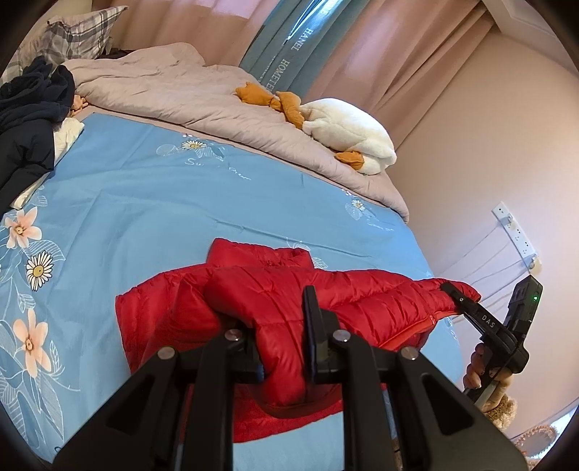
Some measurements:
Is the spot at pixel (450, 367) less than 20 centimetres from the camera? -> no
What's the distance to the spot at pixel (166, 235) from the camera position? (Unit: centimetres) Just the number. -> 32.9
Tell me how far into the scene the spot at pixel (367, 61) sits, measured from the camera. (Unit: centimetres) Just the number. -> 100.9
